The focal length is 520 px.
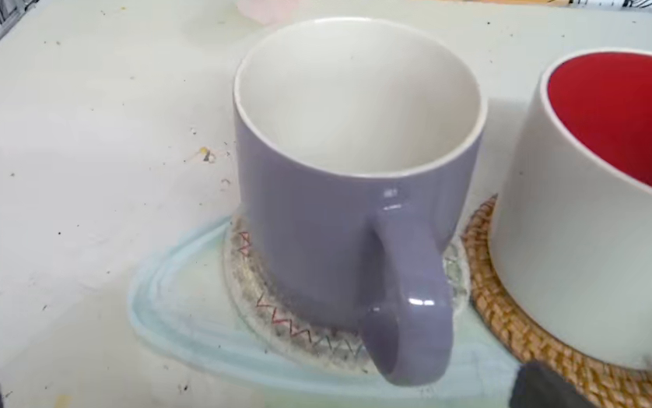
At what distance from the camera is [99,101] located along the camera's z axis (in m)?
0.310

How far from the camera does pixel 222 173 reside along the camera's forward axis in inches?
10.98

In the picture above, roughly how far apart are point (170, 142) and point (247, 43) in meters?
0.111

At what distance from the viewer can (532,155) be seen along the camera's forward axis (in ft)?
0.649

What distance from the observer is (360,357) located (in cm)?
21.5

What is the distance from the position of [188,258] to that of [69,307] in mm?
53

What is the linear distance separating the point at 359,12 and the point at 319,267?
10.81 inches

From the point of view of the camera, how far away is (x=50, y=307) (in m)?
0.220

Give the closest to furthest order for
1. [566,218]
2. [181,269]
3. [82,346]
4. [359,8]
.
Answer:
[566,218], [82,346], [181,269], [359,8]

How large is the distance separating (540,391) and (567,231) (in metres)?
0.106

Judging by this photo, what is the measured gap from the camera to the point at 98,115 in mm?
301

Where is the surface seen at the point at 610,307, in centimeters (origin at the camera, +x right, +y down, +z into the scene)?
(9.3, 2.9, 19.9)

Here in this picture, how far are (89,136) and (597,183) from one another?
24.9 centimetres

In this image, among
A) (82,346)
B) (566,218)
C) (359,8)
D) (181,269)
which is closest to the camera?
(566,218)

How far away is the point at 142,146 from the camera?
0.287 meters

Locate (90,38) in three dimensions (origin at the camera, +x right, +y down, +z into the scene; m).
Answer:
(-0.175, -0.114, 0.355)

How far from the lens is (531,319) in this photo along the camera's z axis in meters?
0.234

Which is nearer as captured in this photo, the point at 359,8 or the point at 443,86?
the point at 443,86

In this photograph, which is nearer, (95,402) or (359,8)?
(95,402)

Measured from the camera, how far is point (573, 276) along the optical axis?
0.200m

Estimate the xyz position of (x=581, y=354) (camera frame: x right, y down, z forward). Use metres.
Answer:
(0.092, 0.049, 0.223)

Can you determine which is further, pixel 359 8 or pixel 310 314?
pixel 359 8

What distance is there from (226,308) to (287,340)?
1.17 inches
